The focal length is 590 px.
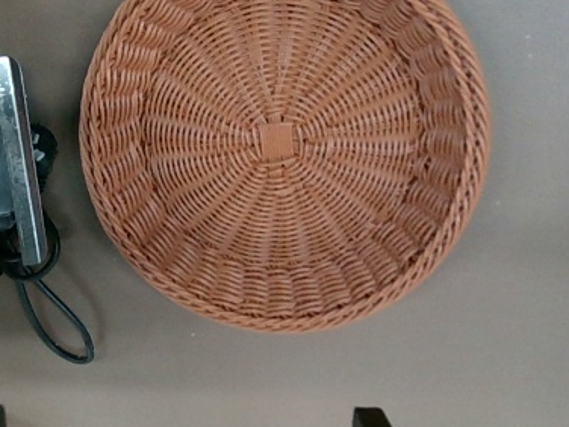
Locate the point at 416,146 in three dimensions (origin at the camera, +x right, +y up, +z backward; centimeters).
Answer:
(10.0, 5.1, -46.2)

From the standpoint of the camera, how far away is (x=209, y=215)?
484mm

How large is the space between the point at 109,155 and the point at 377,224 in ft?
0.716

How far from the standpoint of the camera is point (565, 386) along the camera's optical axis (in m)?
0.541

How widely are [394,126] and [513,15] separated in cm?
11.3

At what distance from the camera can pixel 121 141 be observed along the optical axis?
0.451 metres

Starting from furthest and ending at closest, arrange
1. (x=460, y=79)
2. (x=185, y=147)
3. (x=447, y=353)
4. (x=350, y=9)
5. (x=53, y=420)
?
1. (x=53, y=420)
2. (x=447, y=353)
3. (x=185, y=147)
4. (x=350, y=9)
5. (x=460, y=79)

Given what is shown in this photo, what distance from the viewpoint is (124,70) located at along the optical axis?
0.424 m

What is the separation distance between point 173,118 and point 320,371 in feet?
0.873

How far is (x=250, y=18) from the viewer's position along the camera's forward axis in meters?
0.434

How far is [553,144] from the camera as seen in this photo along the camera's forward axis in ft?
1.549

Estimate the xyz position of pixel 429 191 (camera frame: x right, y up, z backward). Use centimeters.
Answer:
(10.7, 1.6, -45.3)

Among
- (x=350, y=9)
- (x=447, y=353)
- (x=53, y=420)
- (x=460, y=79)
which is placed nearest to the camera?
(x=460, y=79)

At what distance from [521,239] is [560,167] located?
65mm

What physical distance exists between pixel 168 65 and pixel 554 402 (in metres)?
0.447

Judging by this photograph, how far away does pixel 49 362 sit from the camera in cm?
55.5

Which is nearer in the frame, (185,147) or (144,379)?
(185,147)

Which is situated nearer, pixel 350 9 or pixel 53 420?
pixel 350 9

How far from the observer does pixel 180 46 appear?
0.442m

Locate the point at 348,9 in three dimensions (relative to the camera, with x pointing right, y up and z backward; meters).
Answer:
(0.045, 0.147, -0.432)

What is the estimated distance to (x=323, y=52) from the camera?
43.9 cm

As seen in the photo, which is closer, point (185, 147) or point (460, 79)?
point (460, 79)

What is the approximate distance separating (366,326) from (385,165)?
0.492 ft
